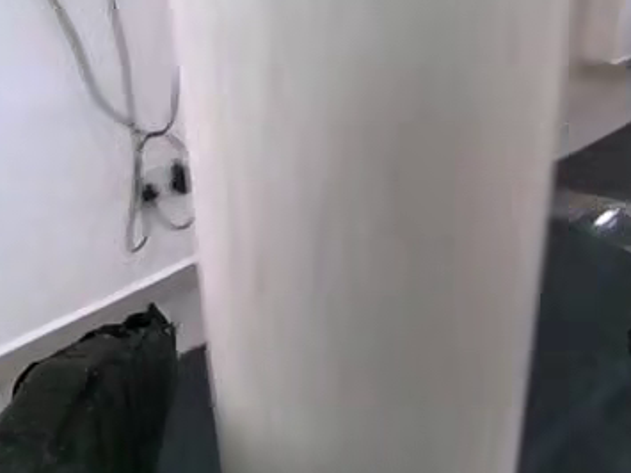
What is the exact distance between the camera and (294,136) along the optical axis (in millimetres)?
65

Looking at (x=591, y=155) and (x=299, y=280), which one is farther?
(x=591, y=155)

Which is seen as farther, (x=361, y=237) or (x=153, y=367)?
(x=153, y=367)

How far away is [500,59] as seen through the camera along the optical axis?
6.2 centimetres

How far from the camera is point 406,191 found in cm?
6.4

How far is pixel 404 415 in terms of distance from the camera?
2.88 inches

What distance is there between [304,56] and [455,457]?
0.147 ft

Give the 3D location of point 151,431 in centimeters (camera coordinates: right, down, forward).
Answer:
(-2.1, 2.5, 9.3)

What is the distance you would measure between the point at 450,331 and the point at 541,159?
1.9cm

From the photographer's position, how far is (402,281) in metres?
0.07

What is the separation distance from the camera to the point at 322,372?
7.2 cm

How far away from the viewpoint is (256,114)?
2.64 inches

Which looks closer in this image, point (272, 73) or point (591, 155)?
point (272, 73)

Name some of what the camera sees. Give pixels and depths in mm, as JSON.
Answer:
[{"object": "white leg", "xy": [377, 248], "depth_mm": 67}]

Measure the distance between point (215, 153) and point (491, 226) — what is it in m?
0.03

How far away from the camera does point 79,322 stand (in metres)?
1.33

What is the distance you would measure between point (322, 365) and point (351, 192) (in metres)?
0.02

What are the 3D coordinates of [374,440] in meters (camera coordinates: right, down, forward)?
(0.006, 0.021, 0.074)
